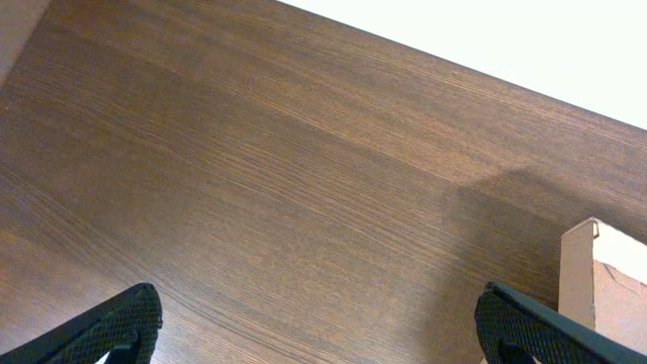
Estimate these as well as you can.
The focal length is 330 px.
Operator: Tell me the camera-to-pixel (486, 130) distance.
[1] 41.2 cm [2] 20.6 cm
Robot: [1] 41.2 cm
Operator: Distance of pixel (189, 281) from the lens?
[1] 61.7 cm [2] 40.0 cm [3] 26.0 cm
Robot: [2] 40.0 cm
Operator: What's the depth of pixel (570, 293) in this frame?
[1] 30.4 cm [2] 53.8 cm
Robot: [1] 30.4 cm
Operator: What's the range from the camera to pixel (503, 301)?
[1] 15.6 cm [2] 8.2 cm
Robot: [2] 8.2 cm
